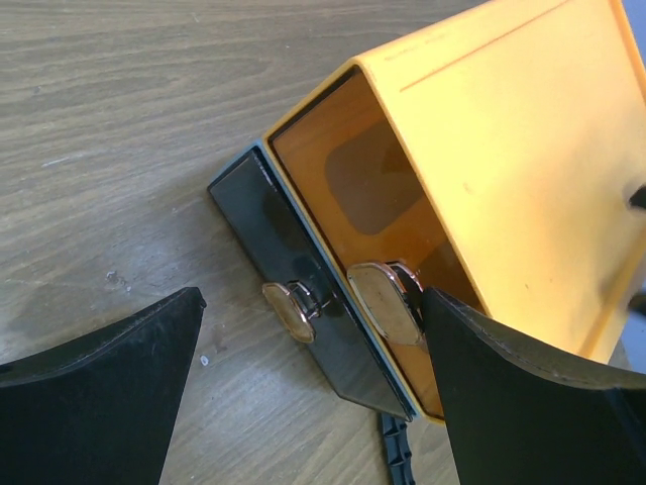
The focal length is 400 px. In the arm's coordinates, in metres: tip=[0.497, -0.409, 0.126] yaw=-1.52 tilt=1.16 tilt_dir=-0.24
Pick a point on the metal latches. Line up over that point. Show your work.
Metal latches: pixel (384, 301)
Spot straight below the gripper: (221, 308)
Offset right in the image ≈ 0.024 m
Offset up in the image ≈ -0.001 m
Image right, in the arm's axes = (cos(yaw), sin(yaw)) = (cos(-1.52), sin(-1.52)) = (0.051, -0.999)
Image up, in the arm's axes = (-sin(yaw), cos(yaw)) = (0.999, 0.051)
Move = offset right × image right + offset up × image up = 0.024 × (0.051, -0.999) + (-0.001) × (0.999, 0.051) = (0.000, -0.024) m
Target = tip + move = (0.497, -0.409) + (0.000, -0.024) = (0.497, -0.433) m
Length of the move = √(0.000² + (-0.024)²) = 0.024 m
Lined up before the move (within 0.02 m)? 0.024 ≥ 0.02, so no
